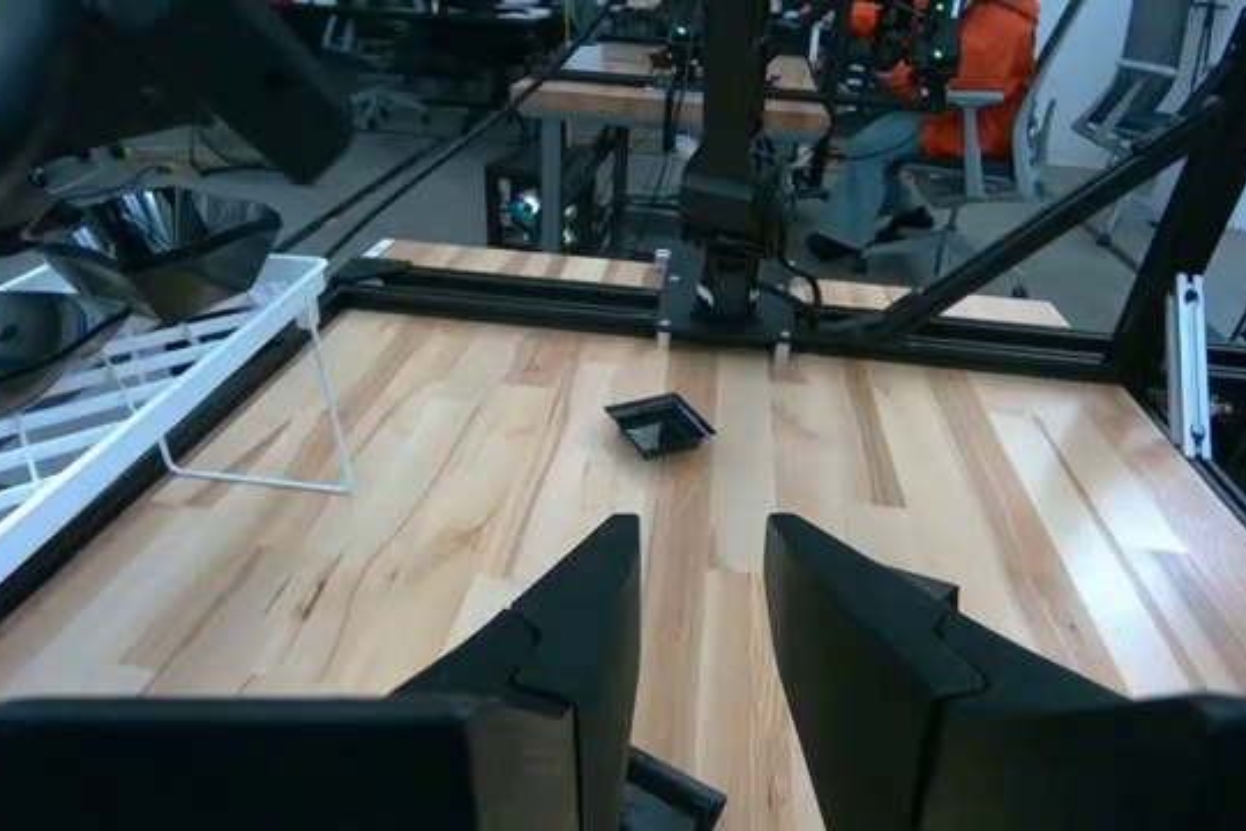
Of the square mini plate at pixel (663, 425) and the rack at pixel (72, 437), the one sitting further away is the square mini plate.
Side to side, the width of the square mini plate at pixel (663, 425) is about 6 cm.
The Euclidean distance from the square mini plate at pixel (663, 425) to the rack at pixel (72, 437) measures 36 cm.
